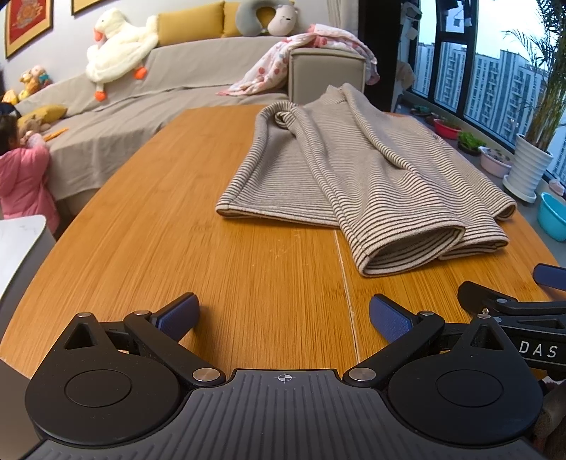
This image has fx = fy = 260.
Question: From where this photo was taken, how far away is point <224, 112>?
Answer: Around 49.6 centimeters.

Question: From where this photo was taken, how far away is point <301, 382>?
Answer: Around 5.8 centimeters.

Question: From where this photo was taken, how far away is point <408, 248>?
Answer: Around 18.2 centimeters.

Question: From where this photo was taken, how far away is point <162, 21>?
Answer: Around 106.6 centimeters.

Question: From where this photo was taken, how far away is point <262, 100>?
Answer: Around 84.0 centimeters.

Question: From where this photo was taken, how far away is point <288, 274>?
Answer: Around 17.7 centimeters.

